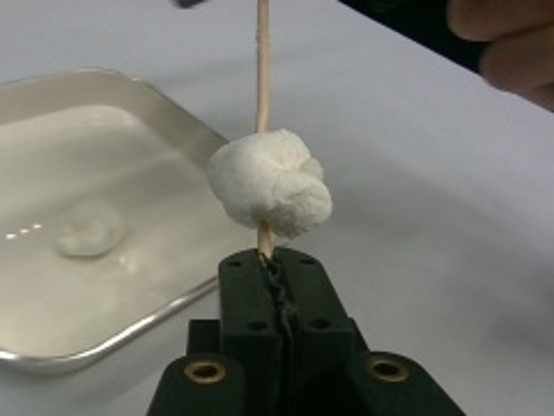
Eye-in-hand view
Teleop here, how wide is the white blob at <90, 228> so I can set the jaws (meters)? about 0.028 m
